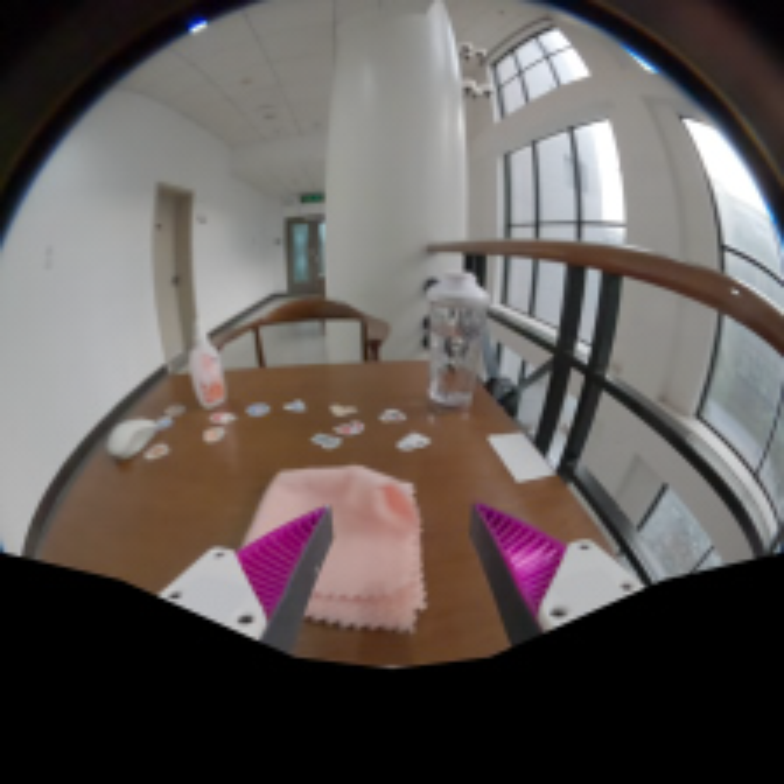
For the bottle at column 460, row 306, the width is 0.065 m.
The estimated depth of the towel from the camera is 0.201 m.
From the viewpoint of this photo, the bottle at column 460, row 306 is 0.393 m away.
